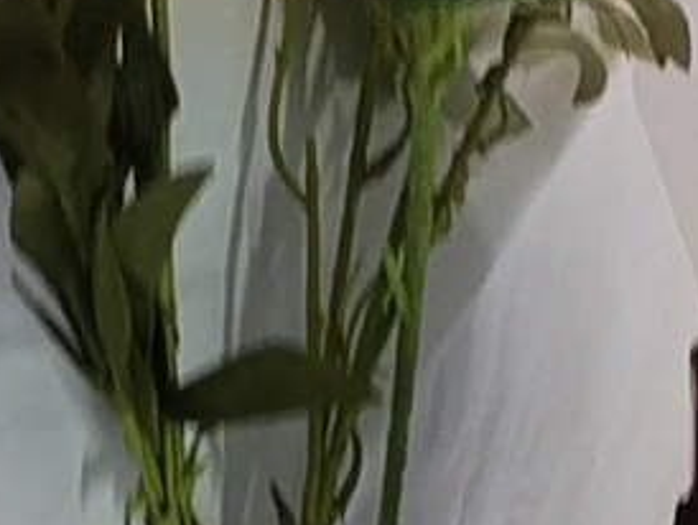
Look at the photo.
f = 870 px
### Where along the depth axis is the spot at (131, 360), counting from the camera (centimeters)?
15.9

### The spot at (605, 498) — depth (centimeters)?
33.3

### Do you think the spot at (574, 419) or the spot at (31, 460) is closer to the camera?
spot at (31, 460)

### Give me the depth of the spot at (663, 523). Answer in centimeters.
38.1

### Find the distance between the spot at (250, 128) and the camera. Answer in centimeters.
20.1

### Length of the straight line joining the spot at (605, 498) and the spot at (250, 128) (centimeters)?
22.2

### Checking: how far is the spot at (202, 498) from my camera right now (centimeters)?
19.0

